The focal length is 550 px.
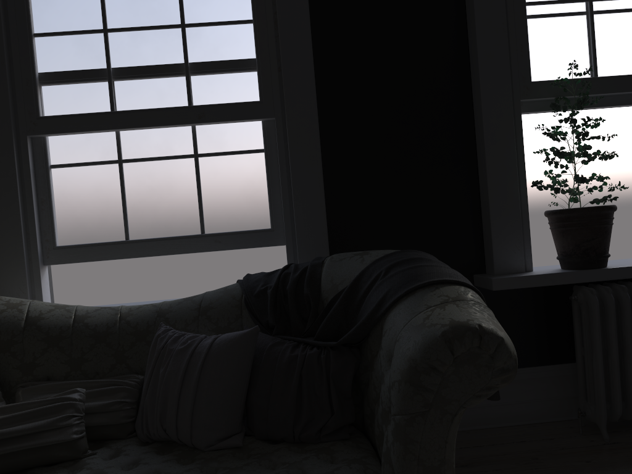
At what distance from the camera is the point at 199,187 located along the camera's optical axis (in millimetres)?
3127

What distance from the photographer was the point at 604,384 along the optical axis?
2922 millimetres

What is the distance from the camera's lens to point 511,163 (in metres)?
3.12

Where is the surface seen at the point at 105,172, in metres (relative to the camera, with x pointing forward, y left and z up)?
(3.11, 1.20, 0.43)

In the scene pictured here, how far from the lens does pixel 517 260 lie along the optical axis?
3130 mm

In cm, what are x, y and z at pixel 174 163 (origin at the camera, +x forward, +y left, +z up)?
(313, 81, 48)

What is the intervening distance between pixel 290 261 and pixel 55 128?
149cm

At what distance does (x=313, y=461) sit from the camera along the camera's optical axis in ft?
6.15

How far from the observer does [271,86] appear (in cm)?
307

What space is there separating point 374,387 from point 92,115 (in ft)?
7.11

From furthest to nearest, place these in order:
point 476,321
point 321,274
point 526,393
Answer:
point 526,393, point 321,274, point 476,321

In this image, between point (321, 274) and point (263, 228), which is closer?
point (321, 274)

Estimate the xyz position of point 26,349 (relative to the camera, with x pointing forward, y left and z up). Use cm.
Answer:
(246, 130, -46)

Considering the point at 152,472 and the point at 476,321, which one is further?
the point at 152,472

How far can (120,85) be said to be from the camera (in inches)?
120

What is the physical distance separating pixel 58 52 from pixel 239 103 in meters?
1.04

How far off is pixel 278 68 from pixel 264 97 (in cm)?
19

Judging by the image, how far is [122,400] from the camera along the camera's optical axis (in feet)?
7.52

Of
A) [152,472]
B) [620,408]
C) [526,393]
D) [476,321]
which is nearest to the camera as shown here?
[476,321]

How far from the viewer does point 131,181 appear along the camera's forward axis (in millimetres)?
3116

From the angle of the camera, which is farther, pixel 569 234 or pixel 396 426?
pixel 569 234

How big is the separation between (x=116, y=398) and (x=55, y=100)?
1731 mm

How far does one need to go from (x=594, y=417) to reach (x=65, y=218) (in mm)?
3132
